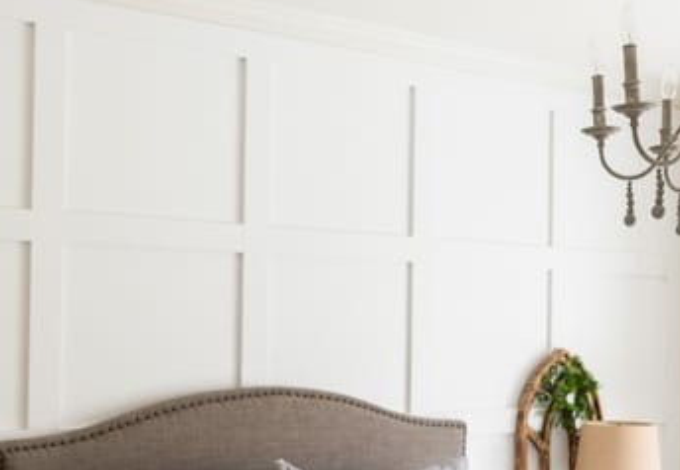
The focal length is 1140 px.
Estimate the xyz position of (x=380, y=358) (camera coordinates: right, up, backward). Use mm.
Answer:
(142, -430, -3955)

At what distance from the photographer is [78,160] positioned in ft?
11.4

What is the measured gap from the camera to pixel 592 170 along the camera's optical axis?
4576 mm

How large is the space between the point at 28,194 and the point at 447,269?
1.50 meters

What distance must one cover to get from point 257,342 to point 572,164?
157cm

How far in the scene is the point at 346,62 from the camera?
155 inches

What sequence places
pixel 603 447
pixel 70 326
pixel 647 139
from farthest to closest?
pixel 647 139 > pixel 603 447 > pixel 70 326

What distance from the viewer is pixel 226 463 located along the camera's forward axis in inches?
138

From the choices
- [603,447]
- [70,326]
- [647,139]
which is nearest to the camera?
[70,326]

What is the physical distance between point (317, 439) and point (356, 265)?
62cm

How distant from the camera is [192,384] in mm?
3589

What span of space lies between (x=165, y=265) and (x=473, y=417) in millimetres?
1303

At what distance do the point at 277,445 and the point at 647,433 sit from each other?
4.53 feet

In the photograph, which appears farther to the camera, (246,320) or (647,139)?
(647,139)

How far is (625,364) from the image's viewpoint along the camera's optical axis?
4630mm

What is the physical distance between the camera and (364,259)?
3937mm

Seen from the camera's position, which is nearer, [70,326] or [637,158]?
[70,326]

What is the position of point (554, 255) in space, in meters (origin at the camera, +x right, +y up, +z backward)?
(0.84, -0.08, -4.43)

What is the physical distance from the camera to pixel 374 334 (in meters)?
3.95

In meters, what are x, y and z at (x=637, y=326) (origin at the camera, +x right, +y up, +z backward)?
(1.25, -0.38, -4.68)

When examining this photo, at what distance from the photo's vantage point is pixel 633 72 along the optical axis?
6.93 feet

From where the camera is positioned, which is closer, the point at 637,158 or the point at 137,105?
the point at 137,105

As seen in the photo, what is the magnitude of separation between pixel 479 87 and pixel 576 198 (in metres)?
0.63
